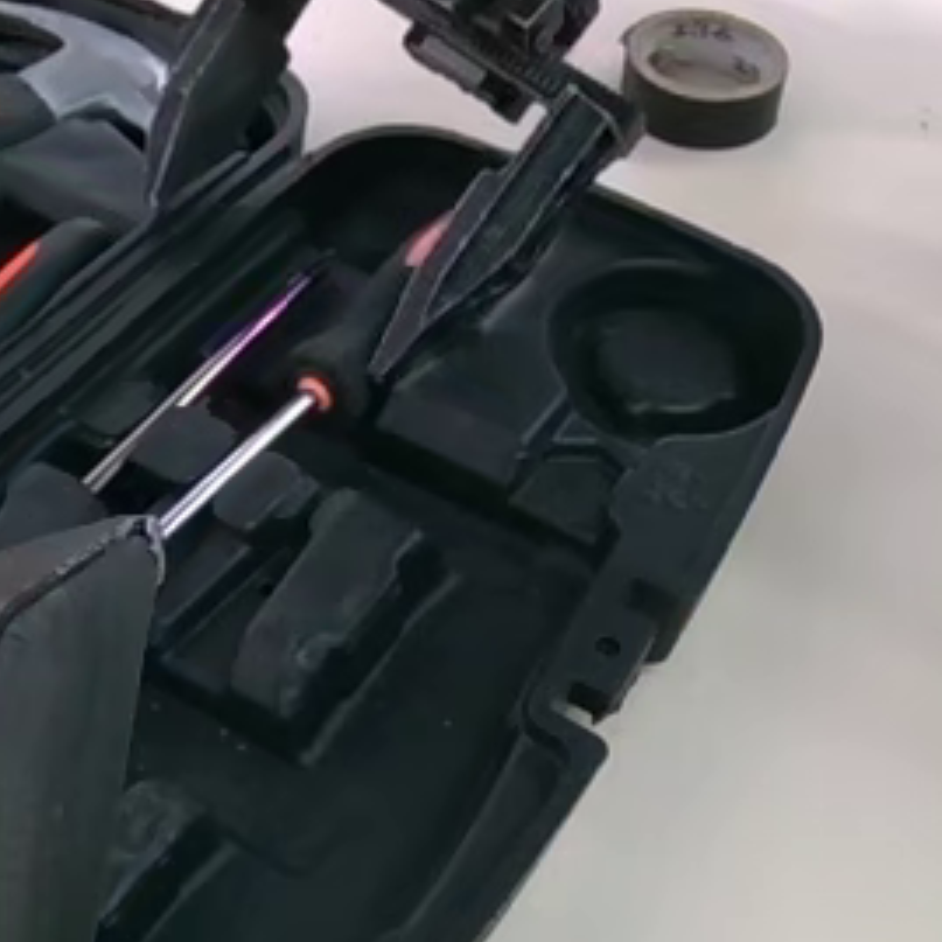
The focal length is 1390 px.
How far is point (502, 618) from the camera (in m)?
0.282
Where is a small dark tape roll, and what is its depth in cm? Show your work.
Pixel: (702, 71)
Opposite edges: (625, 80), (786, 80)
Size in pixels = 786 - 625 = 161 px
Actual size ~ 4.9 cm
Distance from the camera = focal length * actual size / size in pixels = 1390 * 4.9 / 161 = 42.3 cm
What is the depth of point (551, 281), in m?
0.331
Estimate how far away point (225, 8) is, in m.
0.320
